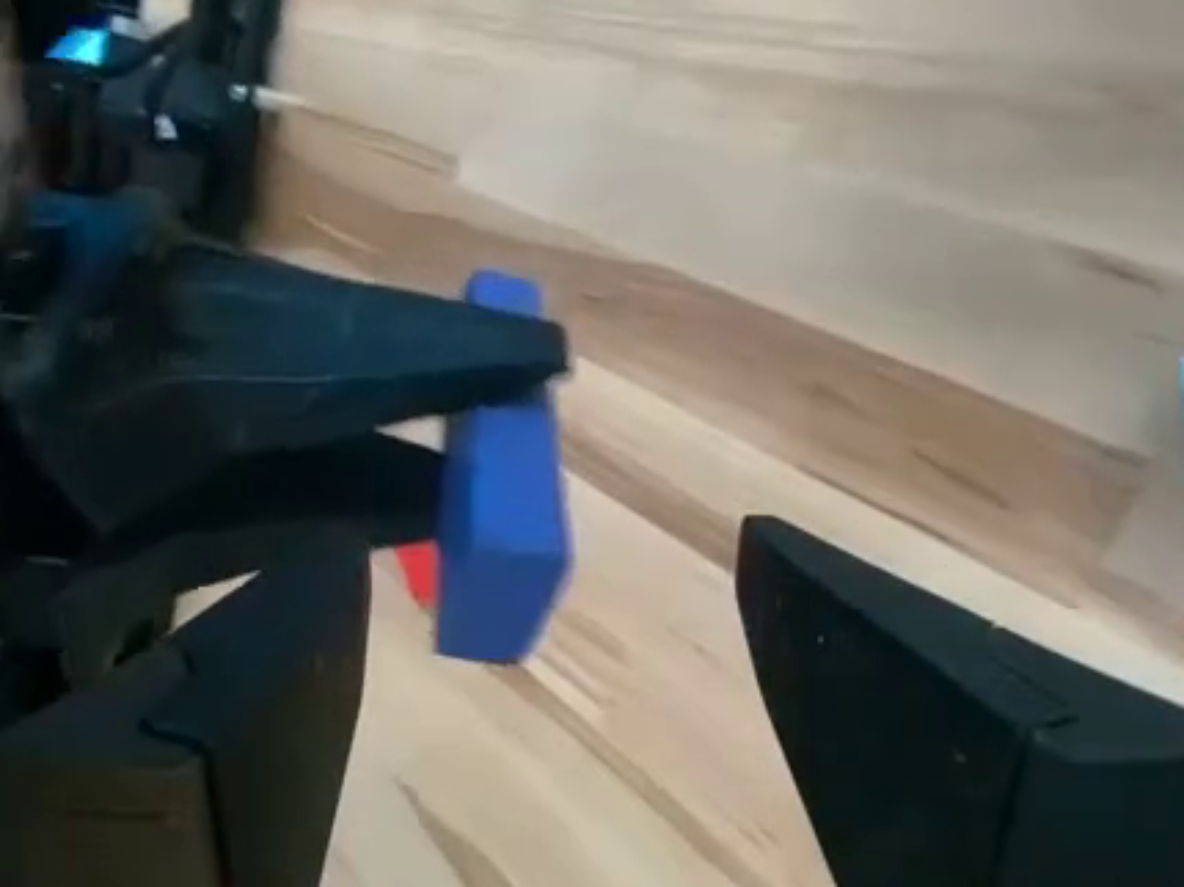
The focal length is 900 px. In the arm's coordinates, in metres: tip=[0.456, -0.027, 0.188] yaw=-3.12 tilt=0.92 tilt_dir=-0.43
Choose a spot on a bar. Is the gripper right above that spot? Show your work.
Bar: pixel (505, 499)
Where the gripper would land: (1070, 471)
Gap right in the image ≈ -0.018 m
Gap up in the image ≈ 0.005 m (measured in the arm's xy plane; from this camera angle, the point appears below the landing spot)
Image right, in the arm's axes = (cos(yaw), sin(yaw)) = (cos(-3.12), sin(-3.12)) = (-1.000, -0.022)
Image up, in the arm's axes = (-sin(yaw), cos(yaw)) = (0.022, -1.000)
Move = gap right × image right + gap up × image up = -0.018 × (-1.000, -0.022) + 0.005 × (0.022, -1.000) = (0.018, -0.005) m
New position = tip + move = (0.456, -0.027) + (0.018, -0.005) = (0.474, -0.032) m
Length of the move = √(0.018² + (-0.005)²) = 0.019 m
Lined up (within 0.02 m)? 0.019 < 0.02, so yes
